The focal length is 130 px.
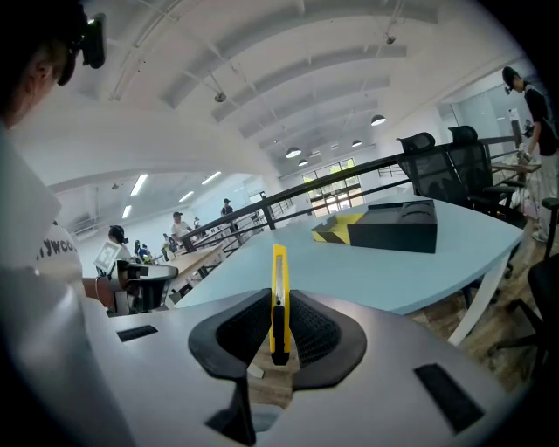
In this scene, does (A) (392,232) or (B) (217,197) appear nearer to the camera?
(A) (392,232)

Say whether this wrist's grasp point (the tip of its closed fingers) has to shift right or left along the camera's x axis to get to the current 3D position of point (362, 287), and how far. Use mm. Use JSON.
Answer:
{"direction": "right", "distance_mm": 184}

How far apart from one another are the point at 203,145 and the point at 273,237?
3243 mm

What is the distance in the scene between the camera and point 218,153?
3.125 m

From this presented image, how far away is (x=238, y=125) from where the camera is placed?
3.486 m

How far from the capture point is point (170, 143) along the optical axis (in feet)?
6.256

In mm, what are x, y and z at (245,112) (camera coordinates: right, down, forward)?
(-981, -3253, 3065)

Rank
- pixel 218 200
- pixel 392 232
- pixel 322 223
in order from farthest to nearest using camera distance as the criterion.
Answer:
1. pixel 218 200
2. pixel 322 223
3. pixel 392 232

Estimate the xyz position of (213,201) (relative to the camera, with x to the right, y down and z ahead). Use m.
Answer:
(-2.964, -1.058, 5.497)

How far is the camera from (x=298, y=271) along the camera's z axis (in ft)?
1.300

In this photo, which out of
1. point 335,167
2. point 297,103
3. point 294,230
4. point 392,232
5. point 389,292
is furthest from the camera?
point 335,167

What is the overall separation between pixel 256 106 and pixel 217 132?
1332 millimetres

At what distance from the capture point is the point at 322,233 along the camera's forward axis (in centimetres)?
50.4

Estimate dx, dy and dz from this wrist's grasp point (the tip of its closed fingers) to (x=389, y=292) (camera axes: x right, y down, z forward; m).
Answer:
(0.221, 0.079, 0.092)

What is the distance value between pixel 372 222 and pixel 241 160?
4497 millimetres

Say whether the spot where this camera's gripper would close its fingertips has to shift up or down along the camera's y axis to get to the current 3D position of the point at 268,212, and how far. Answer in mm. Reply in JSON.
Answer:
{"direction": "up", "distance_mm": 173}

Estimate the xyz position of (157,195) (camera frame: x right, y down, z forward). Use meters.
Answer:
(-4.628, -1.130, 3.884)

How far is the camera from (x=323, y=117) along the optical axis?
395.0 cm

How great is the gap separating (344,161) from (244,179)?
16.970 feet

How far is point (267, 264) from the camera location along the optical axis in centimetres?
52.9

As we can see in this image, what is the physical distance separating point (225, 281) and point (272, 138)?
549.6cm

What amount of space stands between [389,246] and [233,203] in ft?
18.955

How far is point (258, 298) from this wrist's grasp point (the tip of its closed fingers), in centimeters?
1.6

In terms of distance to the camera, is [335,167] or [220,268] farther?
[335,167]

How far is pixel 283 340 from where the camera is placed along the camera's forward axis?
88 millimetres

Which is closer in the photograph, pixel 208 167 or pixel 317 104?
pixel 208 167

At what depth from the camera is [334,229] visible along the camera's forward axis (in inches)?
23.47
